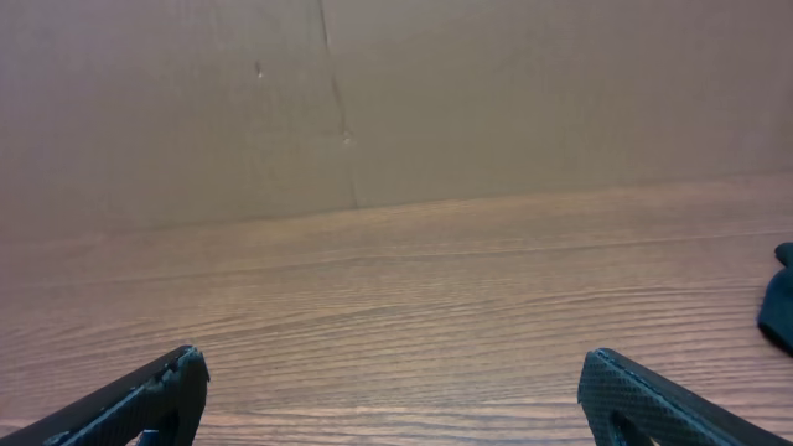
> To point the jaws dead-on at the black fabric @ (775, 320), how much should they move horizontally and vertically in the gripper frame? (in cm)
The in-plane displacement from the gripper axis to the black fabric @ (775, 320) amounts to 30.3 cm right and 13.2 cm down.
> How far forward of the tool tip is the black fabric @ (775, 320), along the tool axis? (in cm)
Looks like 18.7 cm.
